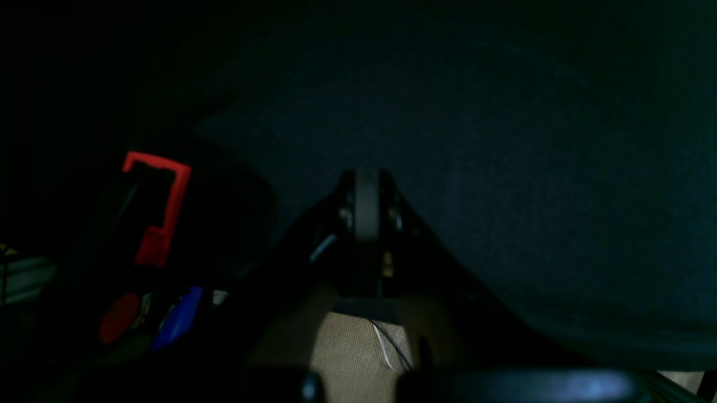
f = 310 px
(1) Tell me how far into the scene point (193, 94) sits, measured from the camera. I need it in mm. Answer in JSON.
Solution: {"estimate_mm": 165}
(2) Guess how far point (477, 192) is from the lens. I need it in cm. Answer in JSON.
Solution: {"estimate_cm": 16.5}
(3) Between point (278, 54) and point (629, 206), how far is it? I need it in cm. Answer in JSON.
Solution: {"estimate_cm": 20.9}
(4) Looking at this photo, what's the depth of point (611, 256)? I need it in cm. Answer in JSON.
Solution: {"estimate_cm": 16.6}
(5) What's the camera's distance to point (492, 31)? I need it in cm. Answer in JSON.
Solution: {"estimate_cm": 16.3}
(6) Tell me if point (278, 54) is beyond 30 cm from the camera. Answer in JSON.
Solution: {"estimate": false}
